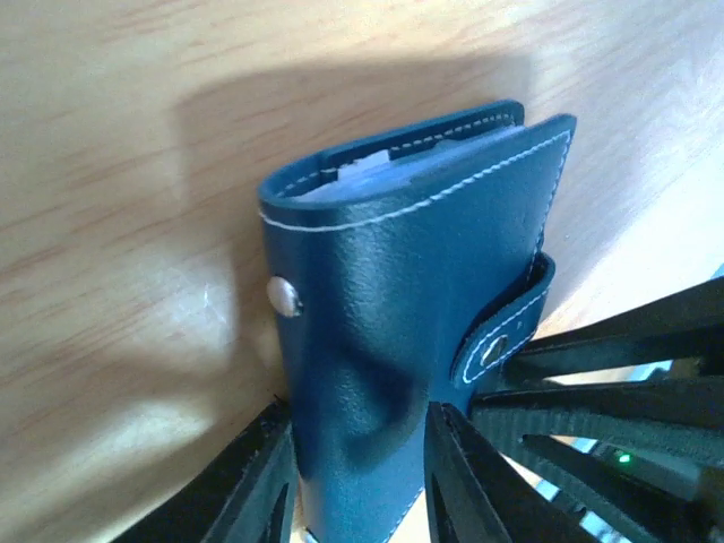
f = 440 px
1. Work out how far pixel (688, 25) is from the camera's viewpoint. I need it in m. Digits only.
0.151
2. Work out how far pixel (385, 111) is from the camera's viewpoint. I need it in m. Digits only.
0.081
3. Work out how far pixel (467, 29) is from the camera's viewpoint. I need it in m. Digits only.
0.086
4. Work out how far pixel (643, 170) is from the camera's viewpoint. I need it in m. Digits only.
0.179
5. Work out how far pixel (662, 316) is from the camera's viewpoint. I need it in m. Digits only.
0.125
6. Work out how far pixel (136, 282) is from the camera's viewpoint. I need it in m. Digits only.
0.064
